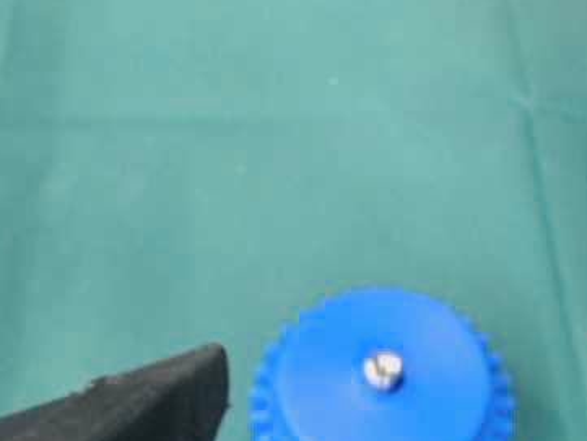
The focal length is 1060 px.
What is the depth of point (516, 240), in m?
0.442
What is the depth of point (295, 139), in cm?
46.2
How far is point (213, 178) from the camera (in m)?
0.448
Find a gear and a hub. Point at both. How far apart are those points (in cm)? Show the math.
Gear: pixel (382, 436), depth: about 34.6 cm
Hub: pixel (382, 370), depth: about 35.4 cm
Gap across the image: about 2.1 cm
Depth gap = 35.4 - 34.6 = 0.8 cm
Total distance = sqrt(gap across the image^2 + depth gap^2) = sqrt(2.1^2 + 0.8^2) = 2.2 cm
